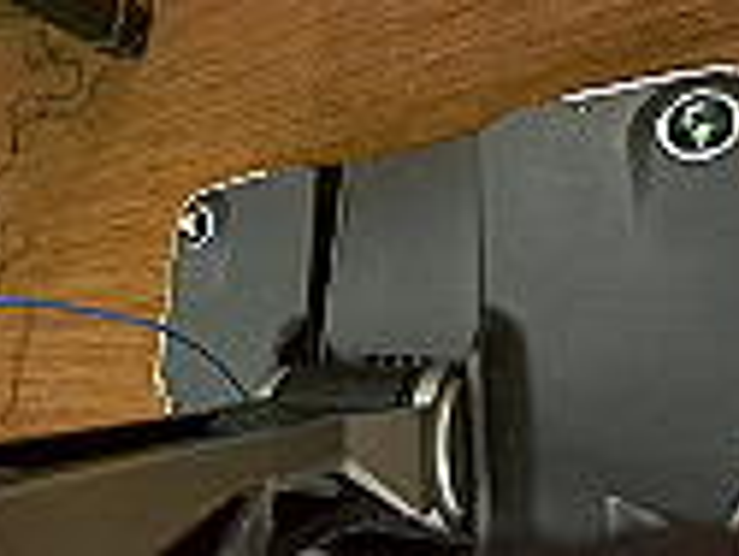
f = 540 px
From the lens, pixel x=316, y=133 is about 751 millimeters away.
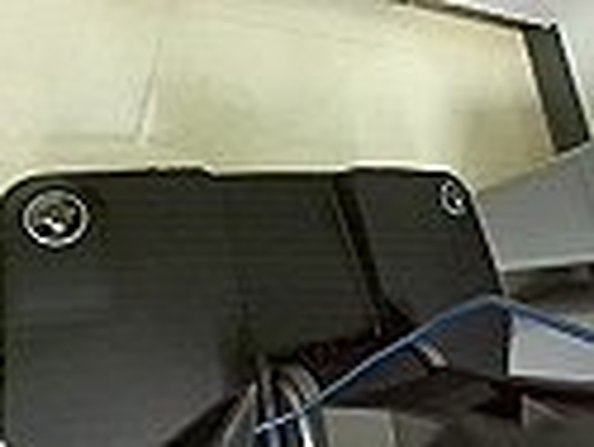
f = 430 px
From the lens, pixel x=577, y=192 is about 821 millimeters away.
